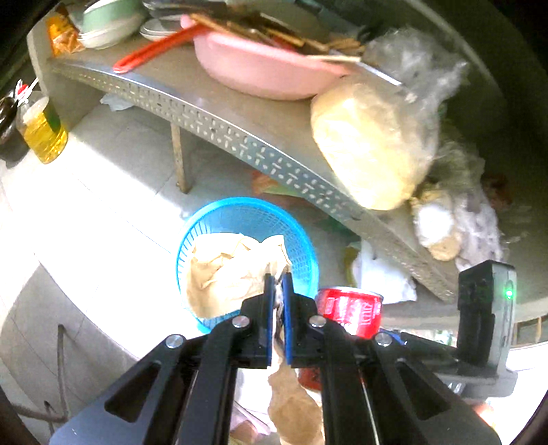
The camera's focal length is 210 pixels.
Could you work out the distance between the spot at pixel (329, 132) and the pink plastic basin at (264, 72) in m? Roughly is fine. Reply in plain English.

It's about 0.11 meters.

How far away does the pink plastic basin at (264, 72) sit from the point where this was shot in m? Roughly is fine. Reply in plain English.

0.19 meters, roughly.

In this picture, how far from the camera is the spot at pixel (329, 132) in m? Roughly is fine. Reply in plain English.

Its depth is about 0.24 meters.

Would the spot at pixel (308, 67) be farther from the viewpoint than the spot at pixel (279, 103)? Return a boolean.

False

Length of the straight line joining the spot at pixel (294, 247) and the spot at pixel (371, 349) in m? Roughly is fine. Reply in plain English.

Just about 0.34 meters.

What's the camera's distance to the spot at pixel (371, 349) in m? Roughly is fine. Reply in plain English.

Depth: 0.06 meters.

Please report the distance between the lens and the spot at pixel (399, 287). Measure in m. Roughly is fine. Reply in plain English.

Estimated at 0.41 meters.

